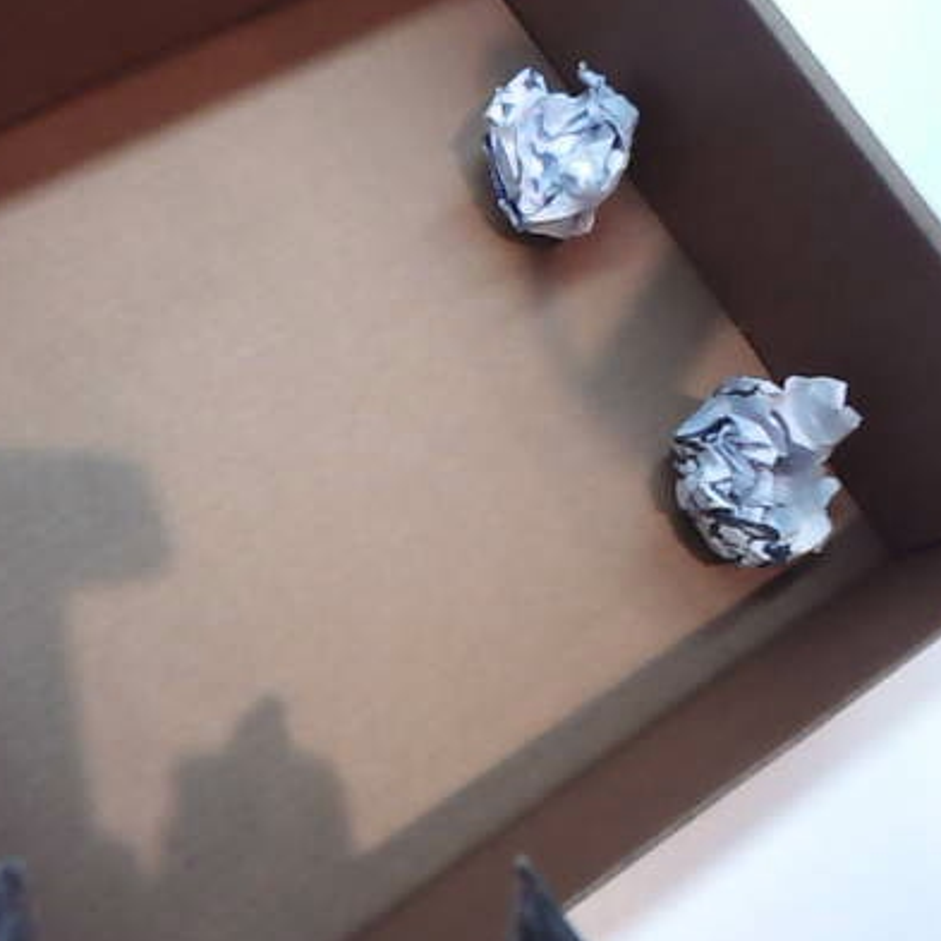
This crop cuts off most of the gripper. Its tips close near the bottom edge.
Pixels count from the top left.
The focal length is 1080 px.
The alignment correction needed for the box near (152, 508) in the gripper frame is 38mm left and 36mm down.
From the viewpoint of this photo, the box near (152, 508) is 226mm away.
